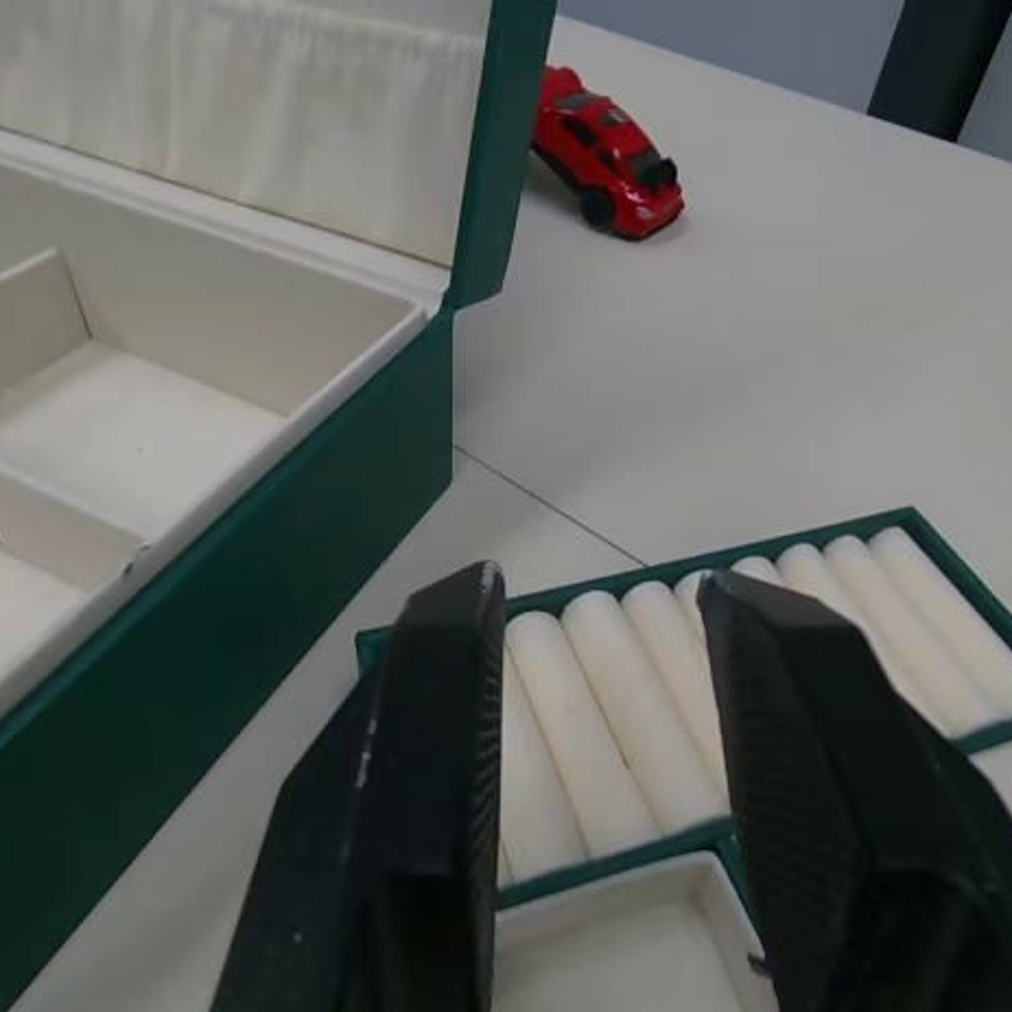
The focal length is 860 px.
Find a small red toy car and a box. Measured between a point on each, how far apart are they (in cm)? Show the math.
Small red toy car: at (589, 140), depth: about 36.7 cm
Box: at (147, 403), depth: about 26.4 cm
Difference across the image: about 19.2 cm
Depth difference = 36.7 - 26.4 = 10.3 cm
Straight-line distance = sqrt(difference across the image^2 + depth difference^2) = sqrt(19.2^2 + 10.3^2) = 21.8 cm
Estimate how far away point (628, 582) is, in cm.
21.6
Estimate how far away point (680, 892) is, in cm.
17.4
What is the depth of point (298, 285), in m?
0.231
